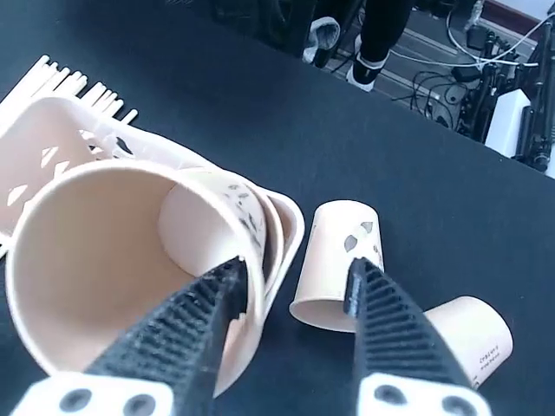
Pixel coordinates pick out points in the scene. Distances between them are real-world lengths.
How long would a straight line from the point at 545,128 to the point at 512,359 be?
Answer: 92.9cm
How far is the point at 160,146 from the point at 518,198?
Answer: 33.4cm
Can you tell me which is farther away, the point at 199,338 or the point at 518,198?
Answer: the point at 518,198
